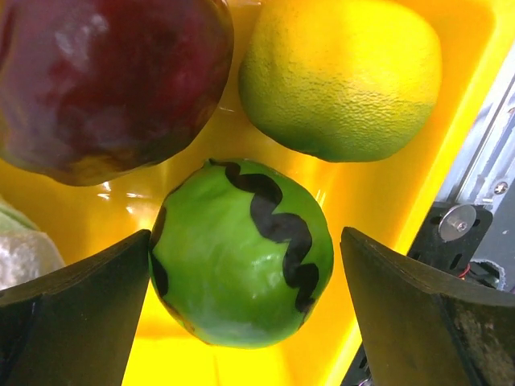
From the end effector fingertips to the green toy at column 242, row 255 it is 1.9 inches.
